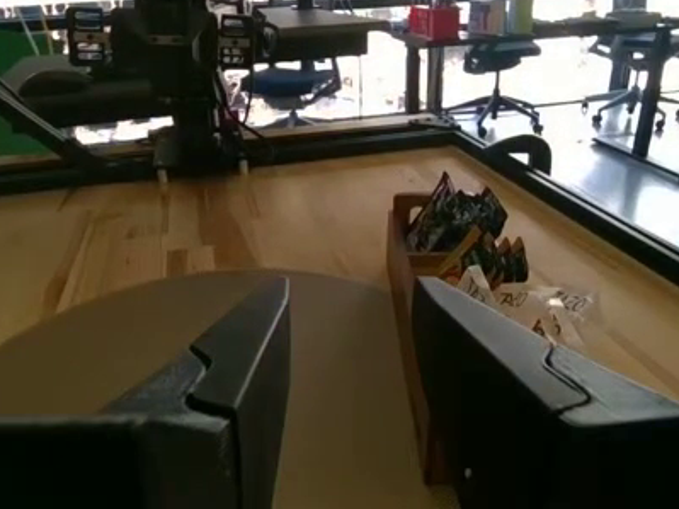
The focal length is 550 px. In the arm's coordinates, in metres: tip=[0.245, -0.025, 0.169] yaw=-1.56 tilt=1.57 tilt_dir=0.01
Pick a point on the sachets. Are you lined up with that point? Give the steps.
Sachets: at (475, 244)
Going straight down, the gripper lands: below the image
Gap right in the image ≈ 0.095 m
Gap up in the image ≈ 0.242 m
Image right, in the arm's axes = (cos(yaw), sin(yaw)) = (cos(-1.56), sin(-1.56)) = (0.011, -1.000)
Image up, in the arm's axes = (-sin(yaw), cos(yaw)) = (1.000, 0.011)
Move = gap right × image right + gap up × image up = 0.095 × (0.011, -1.000) + 0.242 × (1.000, 0.011) = (0.243, -0.092) m
Target = tip + move = (0.245, -0.025) + (0.243, -0.092) = (0.488, -0.117) m
Distance to move = √(0.243² + (-0.092)²) = 0.260 m
Lined up (within 0.02 m)? 0.260 ≥ 0.02, so no
